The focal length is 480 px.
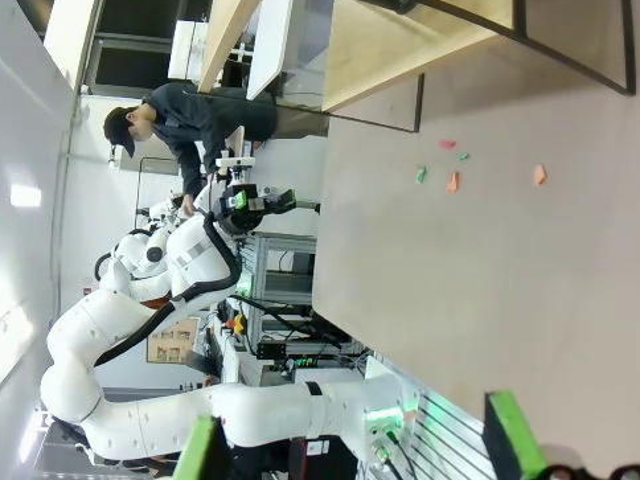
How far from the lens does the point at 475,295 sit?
576mm

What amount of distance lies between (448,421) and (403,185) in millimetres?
437

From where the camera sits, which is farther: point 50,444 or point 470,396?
point 50,444

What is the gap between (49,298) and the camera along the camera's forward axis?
522.3 cm

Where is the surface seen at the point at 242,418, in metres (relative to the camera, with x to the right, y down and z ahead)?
(-0.141, 0.317, 0.806)

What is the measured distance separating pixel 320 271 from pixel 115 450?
0.594m

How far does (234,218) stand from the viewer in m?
0.884

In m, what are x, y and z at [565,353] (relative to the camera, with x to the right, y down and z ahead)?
(0.246, 0.112, 0.427)

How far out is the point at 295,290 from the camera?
264.4 cm

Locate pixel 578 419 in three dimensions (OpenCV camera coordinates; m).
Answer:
(0.252, 0.174, 0.397)

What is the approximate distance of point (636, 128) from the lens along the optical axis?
36.2 cm

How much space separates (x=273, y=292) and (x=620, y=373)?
2.210 m

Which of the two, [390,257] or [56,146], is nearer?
[390,257]

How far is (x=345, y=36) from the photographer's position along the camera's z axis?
613mm

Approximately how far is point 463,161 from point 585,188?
21.4cm

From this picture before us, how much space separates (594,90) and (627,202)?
123 mm

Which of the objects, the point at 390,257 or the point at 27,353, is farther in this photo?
the point at 27,353

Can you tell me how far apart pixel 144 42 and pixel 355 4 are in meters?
6.458

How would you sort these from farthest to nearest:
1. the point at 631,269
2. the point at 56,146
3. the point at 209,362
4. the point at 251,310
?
the point at 56,146 > the point at 209,362 > the point at 251,310 > the point at 631,269

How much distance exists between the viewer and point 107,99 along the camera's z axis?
5.866 meters

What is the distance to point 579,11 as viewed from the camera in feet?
1.384

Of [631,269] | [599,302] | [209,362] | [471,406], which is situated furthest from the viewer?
[209,362]

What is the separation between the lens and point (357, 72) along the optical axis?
0.568m
